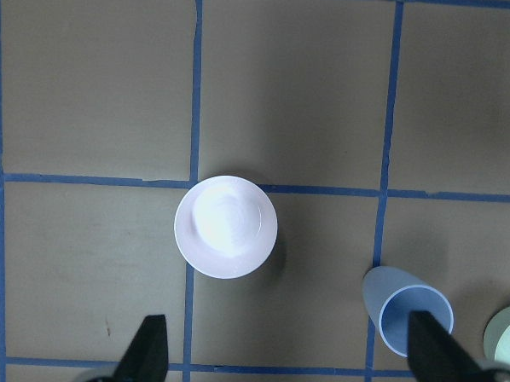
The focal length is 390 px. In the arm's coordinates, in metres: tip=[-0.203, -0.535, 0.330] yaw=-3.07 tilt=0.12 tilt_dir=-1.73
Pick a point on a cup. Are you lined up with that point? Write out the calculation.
Cup: pixel (392, 292)
Spot straight below the gripper: (257, 227)
Gap right in the image ~ 0.140 m
Gap up in the image ~ -0.060 m
Image right, in the arm's axes = (cos(yaw), sin(yaw)) = (cos(-3.07), sin(-3.07)) = (-0.997, -0.072)
Image up, in the arm's axes = (-sin(yaw), cos(yaw)) = (0.072, -0.997)
Move = gap right * image right + gap up * image up = 0.140 * (-0.997, -0.072) + (-0.060) * (0.072, -0.997) = (-0.144, 0.050) m
New position = tip + move = (-0.203, -0.535) + (-0.144, 0.050) = (-0.347, -0.485) m
Length of the move = sqrt((-0.144)**2 + 0.050**2) = 0.152 m
Lined up (within 0.02 m)? 0.152 >= 0.02, so no
